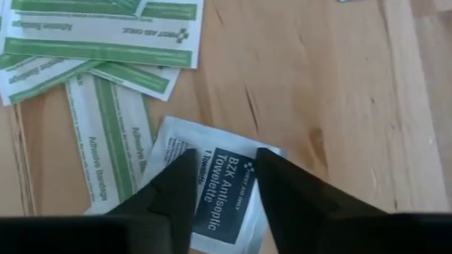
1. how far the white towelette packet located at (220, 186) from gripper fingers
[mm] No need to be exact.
12 millimeters.
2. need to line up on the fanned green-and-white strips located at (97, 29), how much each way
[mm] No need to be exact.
Left: 56 millimeters and up: 51 millimeters.
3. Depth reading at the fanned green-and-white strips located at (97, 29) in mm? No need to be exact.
110 millimeters.
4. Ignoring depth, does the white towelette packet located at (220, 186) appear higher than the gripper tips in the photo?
No.
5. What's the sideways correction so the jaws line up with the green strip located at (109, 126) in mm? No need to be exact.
Left: 52 millimeters.
